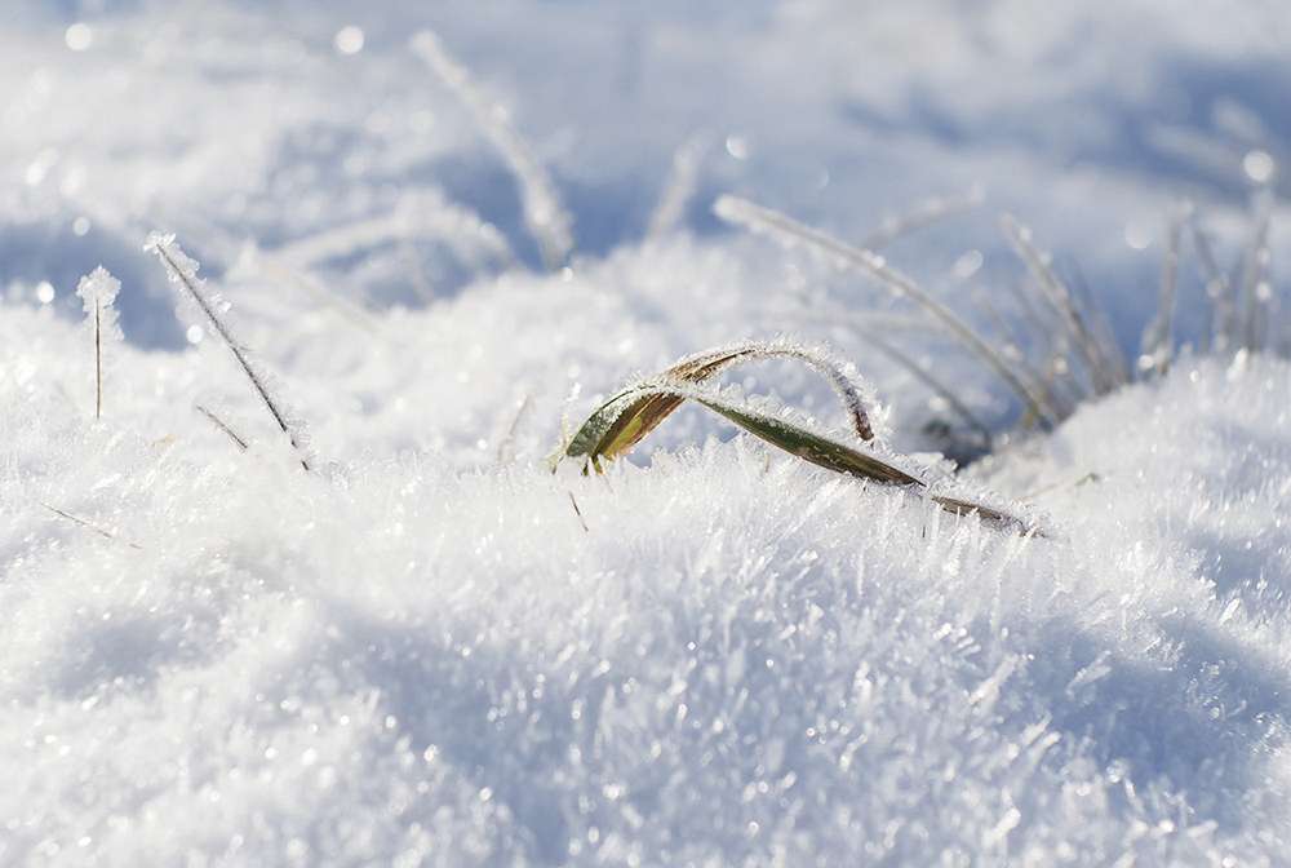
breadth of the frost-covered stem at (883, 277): 0.004 m
